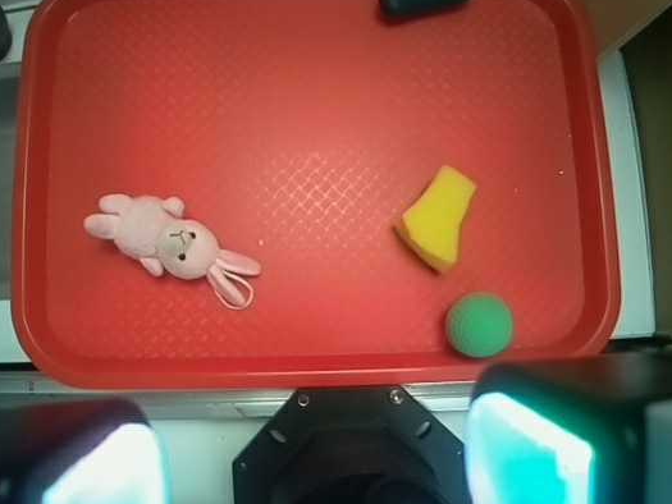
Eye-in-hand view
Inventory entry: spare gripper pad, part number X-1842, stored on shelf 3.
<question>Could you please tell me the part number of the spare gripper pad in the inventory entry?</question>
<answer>X-1842</answer>
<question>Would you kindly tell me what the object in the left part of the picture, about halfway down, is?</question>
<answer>A pink plush bunny</answer>
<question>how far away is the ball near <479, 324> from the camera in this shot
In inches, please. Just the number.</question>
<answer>10.4</answer>
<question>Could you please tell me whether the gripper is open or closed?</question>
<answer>The gripper is open.</answer>
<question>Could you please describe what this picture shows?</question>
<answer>A red tray seen from above holds a pink plush bunny, a yellow block-like piece, a green ball and a dark object partly cut off at the top edge, with parts of a gripper visible at the bottom.</answer>
